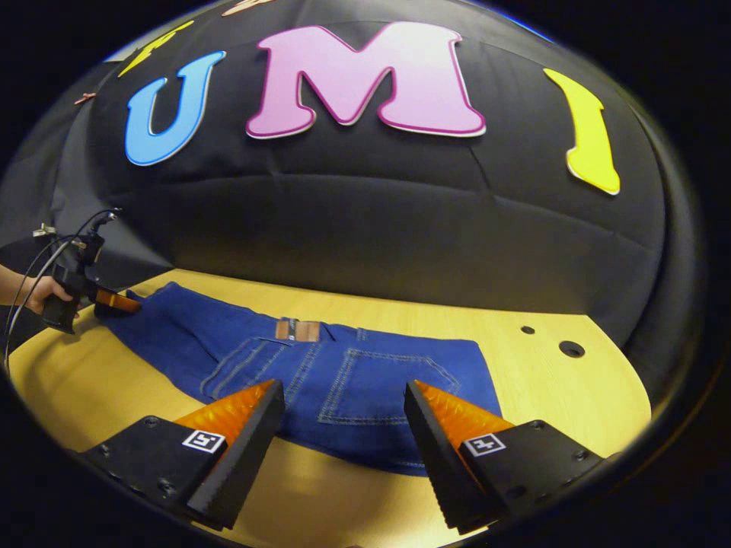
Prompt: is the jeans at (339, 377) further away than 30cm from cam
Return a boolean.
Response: false

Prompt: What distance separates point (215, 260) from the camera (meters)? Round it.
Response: approx. 0.47m

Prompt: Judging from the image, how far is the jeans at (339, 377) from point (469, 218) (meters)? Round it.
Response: approx. 0.31m

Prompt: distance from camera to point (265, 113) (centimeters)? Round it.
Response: approx. 28cm

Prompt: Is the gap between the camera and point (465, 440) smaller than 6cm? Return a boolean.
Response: false

